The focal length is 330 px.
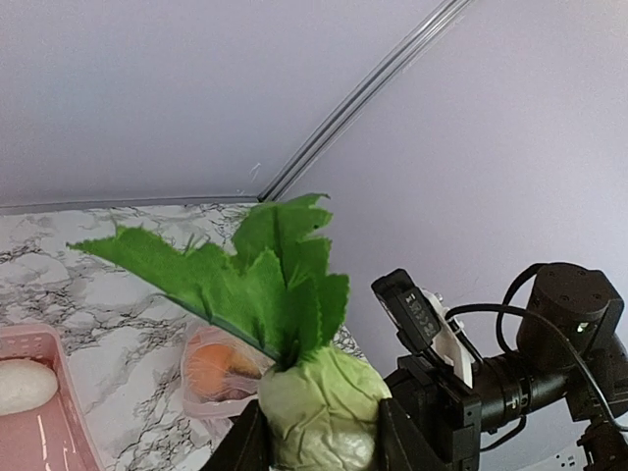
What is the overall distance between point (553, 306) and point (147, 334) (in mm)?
456

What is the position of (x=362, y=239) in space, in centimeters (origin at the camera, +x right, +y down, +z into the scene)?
(9.1, -0.5, 70.9)

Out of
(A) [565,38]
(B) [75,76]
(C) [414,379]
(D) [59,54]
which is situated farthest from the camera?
(A) [565,38]

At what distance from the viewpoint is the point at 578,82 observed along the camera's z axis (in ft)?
1.43

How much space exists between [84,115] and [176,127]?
15.5 cm

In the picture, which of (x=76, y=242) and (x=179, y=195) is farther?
(x=179, y=195)

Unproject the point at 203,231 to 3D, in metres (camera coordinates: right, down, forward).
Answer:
(-0.220, -0.021, 0.598)

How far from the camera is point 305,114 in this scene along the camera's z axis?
64.5cm

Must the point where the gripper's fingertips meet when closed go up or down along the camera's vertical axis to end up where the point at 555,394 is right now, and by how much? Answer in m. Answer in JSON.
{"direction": "down", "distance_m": 0.065}

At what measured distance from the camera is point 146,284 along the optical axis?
44.6cm

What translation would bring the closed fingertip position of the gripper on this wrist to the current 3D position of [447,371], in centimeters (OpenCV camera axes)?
(8.6, 3.5, 11.1)

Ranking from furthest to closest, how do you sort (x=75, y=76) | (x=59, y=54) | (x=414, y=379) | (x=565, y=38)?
(x=565, y=38) → (x=75, y=76) → (x=59, y=54) → (x=414, y=379)

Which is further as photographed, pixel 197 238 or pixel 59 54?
pixel 197 238

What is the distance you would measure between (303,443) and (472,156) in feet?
2.02

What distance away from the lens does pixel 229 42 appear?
0.39m

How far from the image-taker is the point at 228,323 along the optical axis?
0.271 ft

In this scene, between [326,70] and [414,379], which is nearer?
[414,379]

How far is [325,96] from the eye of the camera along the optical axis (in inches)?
24.69

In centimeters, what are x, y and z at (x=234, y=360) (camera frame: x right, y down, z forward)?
(-10.4, 14.3, 37.3)

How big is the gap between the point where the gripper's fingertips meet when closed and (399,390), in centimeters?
13.5

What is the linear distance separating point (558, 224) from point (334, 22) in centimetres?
52.4

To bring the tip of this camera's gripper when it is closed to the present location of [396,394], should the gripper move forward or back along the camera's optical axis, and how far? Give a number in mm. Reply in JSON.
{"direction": "forward", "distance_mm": 110}

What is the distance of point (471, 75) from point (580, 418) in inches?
23.80

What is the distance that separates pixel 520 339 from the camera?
20.8cm

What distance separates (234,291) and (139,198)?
567 millimetres

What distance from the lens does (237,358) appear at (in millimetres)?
374

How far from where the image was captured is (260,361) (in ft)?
1.26
